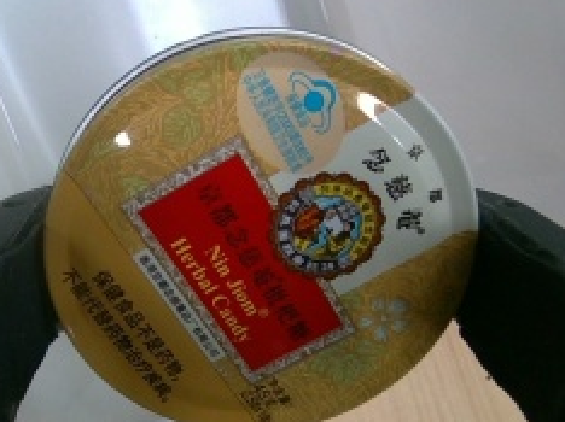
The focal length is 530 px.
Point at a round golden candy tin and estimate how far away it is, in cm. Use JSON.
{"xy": [257, 242], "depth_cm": 8.1}
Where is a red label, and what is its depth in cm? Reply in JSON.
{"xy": [208, 220], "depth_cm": 7.9}
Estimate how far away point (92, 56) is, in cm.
22.3
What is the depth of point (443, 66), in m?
0.255
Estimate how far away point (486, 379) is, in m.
0.278
